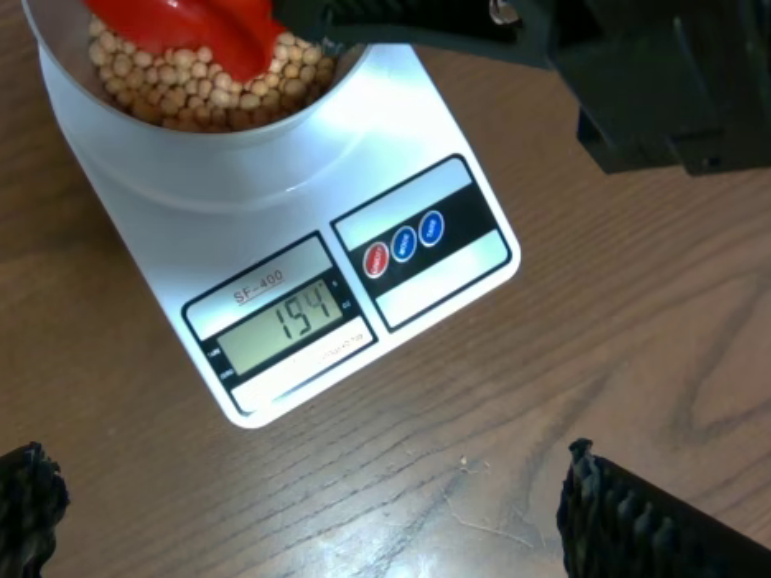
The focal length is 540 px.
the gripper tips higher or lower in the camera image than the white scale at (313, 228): lower
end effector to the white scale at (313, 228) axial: 5.9 in
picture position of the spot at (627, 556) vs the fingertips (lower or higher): lower
